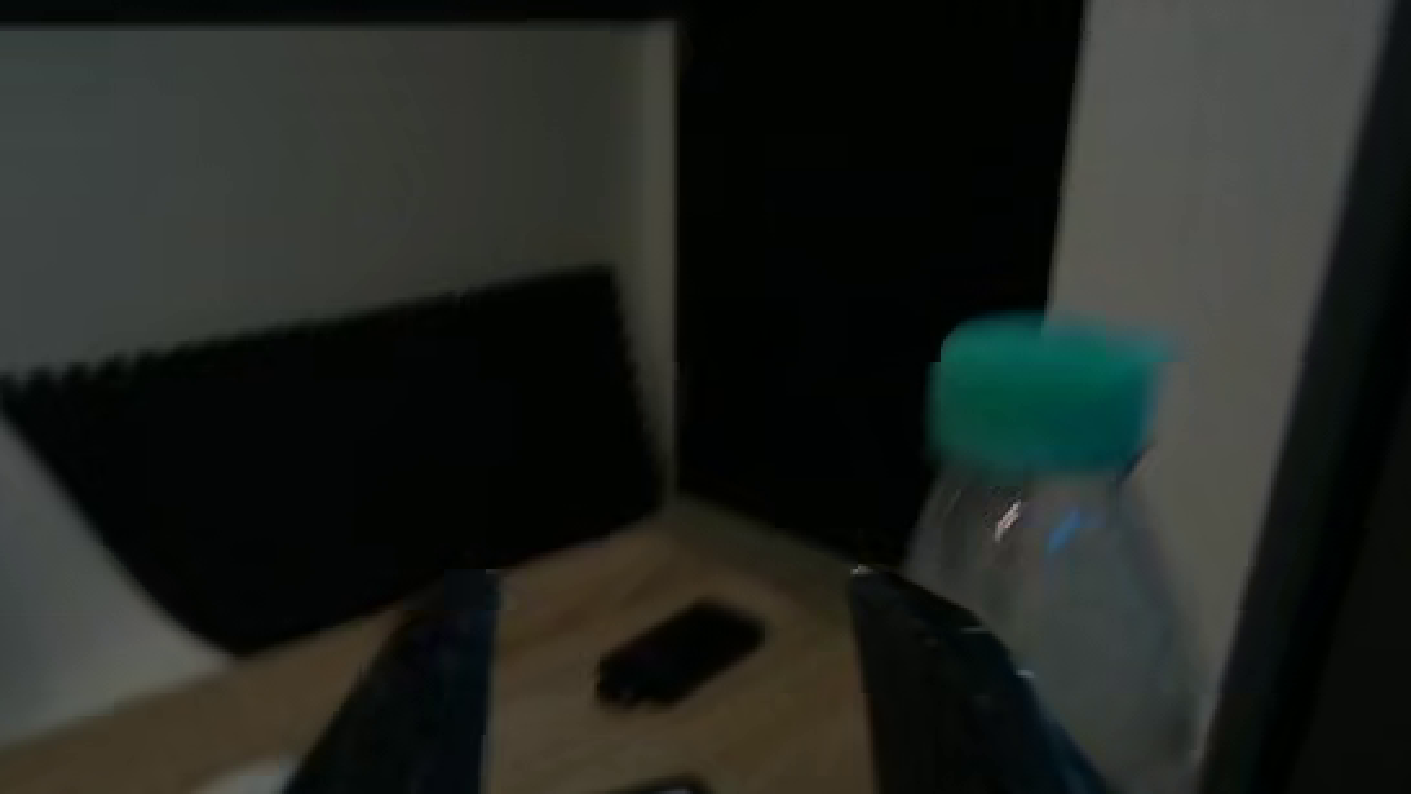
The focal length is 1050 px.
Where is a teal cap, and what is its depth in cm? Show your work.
Pixel: (1037, 394)
Opposite edges: (930, 383), (1150, 412)
Size in pixels = sqrt((1150 - 930)^2 + (412 - 383)^2) = 222 px
Physical size ≈ 3.1 cm
Depth = focal length * physical size / size in pixels = 1050 * 3.1 / 222 = 14.7 cm
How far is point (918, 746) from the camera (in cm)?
8.5
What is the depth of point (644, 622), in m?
0.541
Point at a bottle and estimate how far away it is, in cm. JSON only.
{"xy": [1032, 536], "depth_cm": 15.2}
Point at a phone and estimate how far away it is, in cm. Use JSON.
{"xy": [704, 640], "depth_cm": 51.4}
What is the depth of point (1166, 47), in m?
0.615
